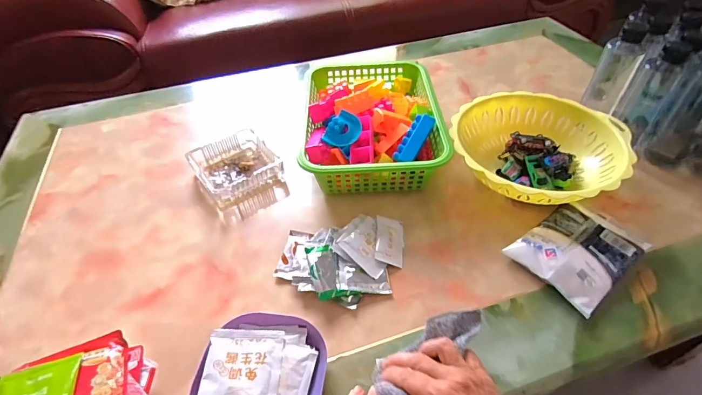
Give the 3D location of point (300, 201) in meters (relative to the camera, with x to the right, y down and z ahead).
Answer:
(-0.080, 0.006, 0.609)

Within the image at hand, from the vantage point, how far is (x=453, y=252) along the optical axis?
0.512 m

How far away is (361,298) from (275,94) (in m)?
0.541

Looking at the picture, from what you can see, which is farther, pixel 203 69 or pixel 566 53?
pixel 203 69

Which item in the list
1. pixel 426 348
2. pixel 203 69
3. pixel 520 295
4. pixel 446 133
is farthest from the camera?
pixel 203 69

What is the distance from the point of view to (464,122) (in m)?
0.622

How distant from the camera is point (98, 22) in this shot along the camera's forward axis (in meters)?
1.161

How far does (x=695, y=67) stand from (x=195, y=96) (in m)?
0.860

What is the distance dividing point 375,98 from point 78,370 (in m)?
0.505

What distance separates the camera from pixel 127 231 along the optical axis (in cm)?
56.6

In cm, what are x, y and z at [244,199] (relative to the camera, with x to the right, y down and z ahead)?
(-16.7, 0.3, 59.9)

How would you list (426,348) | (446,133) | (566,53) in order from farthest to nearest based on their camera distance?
(566,53), (446,133), (426,348)

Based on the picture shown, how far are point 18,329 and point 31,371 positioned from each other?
126mm

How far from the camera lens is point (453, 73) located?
32.92 inches

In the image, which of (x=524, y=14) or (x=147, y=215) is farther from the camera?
(x=524, y=14)

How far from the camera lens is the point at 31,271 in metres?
0.524

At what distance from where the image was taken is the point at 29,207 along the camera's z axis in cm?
61.0

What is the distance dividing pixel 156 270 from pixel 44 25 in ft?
3.529

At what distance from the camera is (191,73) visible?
125.9cm

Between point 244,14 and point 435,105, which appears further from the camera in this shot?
point 244,14

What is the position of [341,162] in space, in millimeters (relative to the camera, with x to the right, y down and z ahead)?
(-15, -53, 578)

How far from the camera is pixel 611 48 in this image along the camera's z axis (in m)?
0.596

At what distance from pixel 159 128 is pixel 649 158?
2.830 ft
